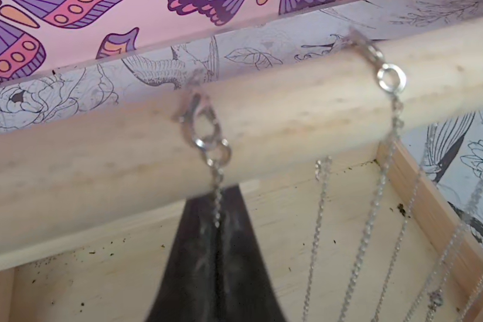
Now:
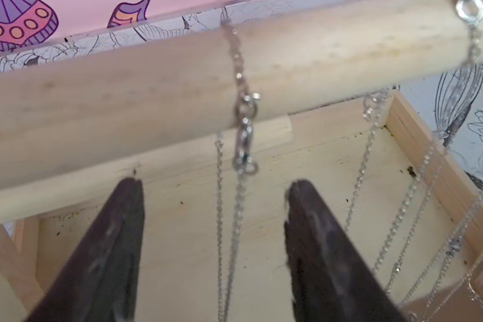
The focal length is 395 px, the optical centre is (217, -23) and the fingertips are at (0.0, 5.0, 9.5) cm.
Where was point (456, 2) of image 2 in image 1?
[377, 71]
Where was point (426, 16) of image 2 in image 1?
[345, 87]
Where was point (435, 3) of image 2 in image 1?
[357, 72]
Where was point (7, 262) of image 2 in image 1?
out of view
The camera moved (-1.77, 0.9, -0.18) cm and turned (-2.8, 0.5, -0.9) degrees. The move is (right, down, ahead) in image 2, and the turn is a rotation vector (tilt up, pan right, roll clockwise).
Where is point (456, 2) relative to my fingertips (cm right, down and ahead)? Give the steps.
In image 1: (377, 71)
Lens distortion: small
With the camera's turn undone = (377, 71) rotated by (2.8, -0.5, 0.9) degrees = (370, 53)
Parallax in x = 370 − 456 = -86 px
Pixels from centre = 370 − 217 = 153 px
Depth = (focal length × move right − pixels from centre × move ahead) / parallax = (395 × (-1.77) − 153 × (-0.18)) / (-86) = (-699.15 − (-27.54)) / (-86) = -671.61 / (-86) = 7.8 cm
Right of the camera = (x − centre x) × depth / focal length = (456 − 217) × 7.8 / 395 = 4.7 cm
Down from the camera = (y − centre y) × depth / focal length = (2 − (-23)) × 7.8 / 395 = 0.5 cm
Offset = (right, down, depth) − fingertips = (4.7, 0.5, 7.8) − (0.0, 5.0, 9.5) = (4.7, -4.5, -1.7) cm
Between the fingers? no
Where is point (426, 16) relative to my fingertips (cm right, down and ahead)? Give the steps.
In image 1: (345, 87)
Lens distortion: small
With the camera's turn undone = (345, 87) rotated by (2.8, -0.5, 0.9) degrees = (338, 68)
Parallax in x = 338 − 426 = -88 px
Pixels from centre = 338 − 217 = 121 px
Depth = (focal length × move right − pixels from centre × move ahead) / parallax = (395 × (-1.77) − 121 × (-0.18)) / (-88) = (-699.15 − (-21.78)) / (-88) = -677.37 / (-88) = 7.7 cm
Right of the camera = (x − centre x) × depth / focal length = (426 − 217) × 7.7 / 395 = 4.1 cm
Down from the camera = (y − centre y) × depth / focal length = (16 − (-23)) × 7.7 / 395 = 0.8 cm
Offset = (right, down, depth) − fingertips = (4.1, 0.8, 7.7) − (0.0, 5.0, 9.5) = (4.1, -4.2, -1.8) cm
Between the fingers? no
